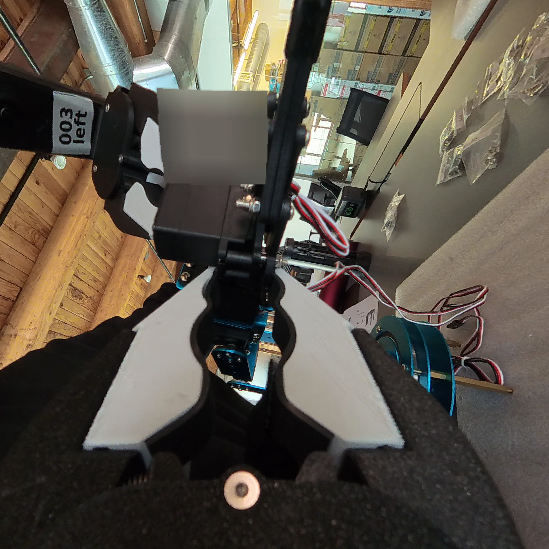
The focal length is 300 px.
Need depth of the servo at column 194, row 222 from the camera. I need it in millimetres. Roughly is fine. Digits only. 118
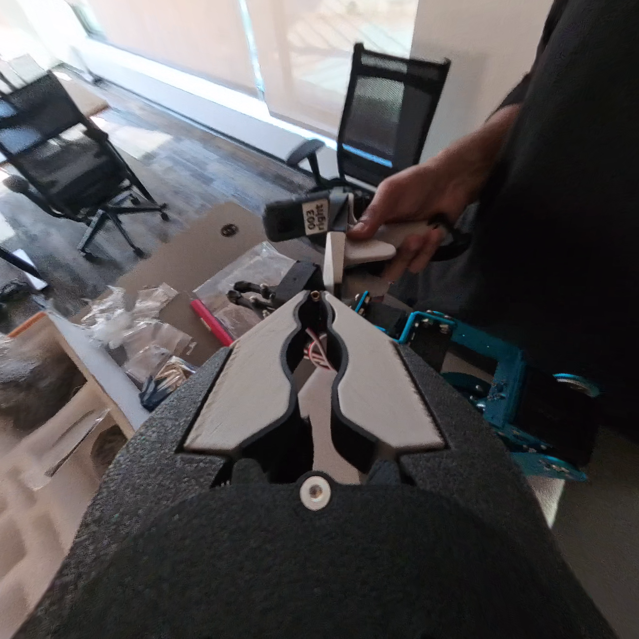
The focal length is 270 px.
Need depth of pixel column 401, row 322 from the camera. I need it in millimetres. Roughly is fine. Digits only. 163
